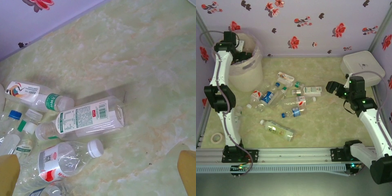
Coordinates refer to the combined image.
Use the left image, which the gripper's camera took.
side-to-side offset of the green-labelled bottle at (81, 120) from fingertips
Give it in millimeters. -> left by 25
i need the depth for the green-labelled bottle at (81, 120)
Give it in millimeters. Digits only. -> 285
